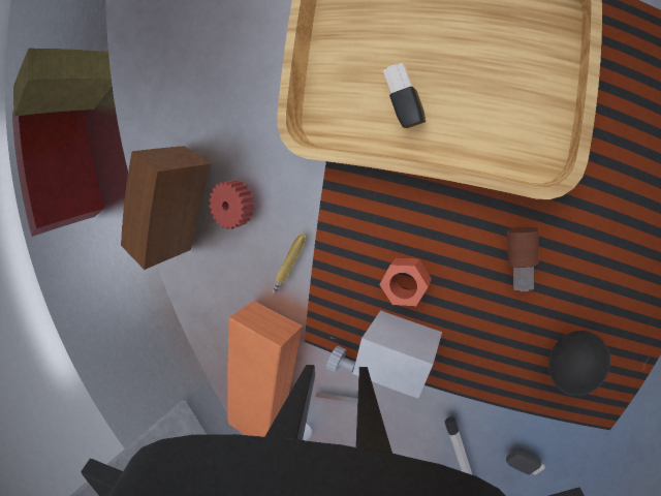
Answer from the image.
Q: Could you tell me how far apart the tray at column 465, row 79 and the bolt at column 340, row 361 really are? I need it in meters.
A: about 0.200 m
Q: Could you tell me how far apart the spot at pixel column 575, row 433 and the nut at column 397, row 289 really are? I need it in meters.
A: about 0.187 m
Q: Could you tell me how far apart the ball at column 578, row 363 and the plug at column 523, row 255 really are? I need it in meters.
A: about 0.069 m
Q: Could you tell me how far apart the block at column 398, row 353 and the spot at pixel column 451, row 367 really are? I need it in meters.
A: about 0.057 m
Q: Could you tell me how far apart the spot at pixel column 377, row 376 and the spot at pixel column 431, row 122 really are? I need it in meters.
A: about 0.152 m
Q: Could you tell me how far apart the spot at pixel column 40, row 94 and the spot at pixel column 191, row 216 really are? I need it in meters.
A: about 1.696 m
Q: If I'm looking through this camera, how far away is the spot at pixel column 431, row 122? I need it in meters.
A: about 0.171 m
Q: The spot at pixel column 144, row 286 or the ball at column 578, row 363, which one's closer?
A: the ball at column 578, row 363
